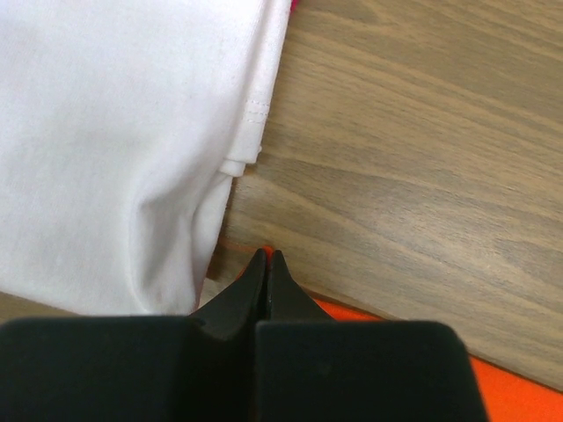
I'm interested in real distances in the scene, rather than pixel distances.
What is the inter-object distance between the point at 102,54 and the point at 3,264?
0.239ft

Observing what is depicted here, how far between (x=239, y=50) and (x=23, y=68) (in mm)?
66

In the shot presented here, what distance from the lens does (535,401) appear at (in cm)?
16.0

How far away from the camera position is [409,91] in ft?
0.472

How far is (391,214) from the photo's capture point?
0.151m

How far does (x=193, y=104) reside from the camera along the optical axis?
0.354 feet

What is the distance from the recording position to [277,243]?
0.153 meters

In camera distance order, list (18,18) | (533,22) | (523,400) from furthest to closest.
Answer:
(523,400) → (533,22) → (18,18)

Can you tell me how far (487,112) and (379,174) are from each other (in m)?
0.052

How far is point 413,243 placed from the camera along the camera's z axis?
0.501 ft

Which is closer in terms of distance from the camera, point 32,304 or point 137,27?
point 137,27

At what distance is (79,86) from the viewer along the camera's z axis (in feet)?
0.346

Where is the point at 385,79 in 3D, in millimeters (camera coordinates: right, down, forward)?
(43, -57, 143)

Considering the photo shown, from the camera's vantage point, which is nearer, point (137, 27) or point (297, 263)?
point (137, 27)

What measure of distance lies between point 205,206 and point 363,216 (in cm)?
6.8

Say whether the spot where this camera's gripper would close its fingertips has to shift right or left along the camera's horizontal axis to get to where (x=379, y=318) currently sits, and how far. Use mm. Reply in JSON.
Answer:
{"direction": "right", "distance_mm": 50}

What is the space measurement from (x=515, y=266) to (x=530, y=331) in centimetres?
3.2

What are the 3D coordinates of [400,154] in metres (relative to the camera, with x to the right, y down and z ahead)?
(0.050, -0.026, 0.147)

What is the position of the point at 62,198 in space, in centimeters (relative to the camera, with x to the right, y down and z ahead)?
(-7.1, -0.5, 10.9)

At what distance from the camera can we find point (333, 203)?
15.0 cm

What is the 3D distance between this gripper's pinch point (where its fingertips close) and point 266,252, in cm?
0.4

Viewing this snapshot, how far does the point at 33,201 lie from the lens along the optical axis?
0.352 ft

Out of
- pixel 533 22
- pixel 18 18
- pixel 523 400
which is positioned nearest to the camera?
pixel 18 18

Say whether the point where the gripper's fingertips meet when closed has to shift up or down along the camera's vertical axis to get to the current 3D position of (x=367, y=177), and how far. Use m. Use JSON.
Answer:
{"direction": "up", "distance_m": 0.035}

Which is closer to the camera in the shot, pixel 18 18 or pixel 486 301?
pixel 18 18

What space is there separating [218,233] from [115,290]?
43 mm

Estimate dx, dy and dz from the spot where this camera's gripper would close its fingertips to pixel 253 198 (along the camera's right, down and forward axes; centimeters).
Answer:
(-0.7, -2.6, 0.1)
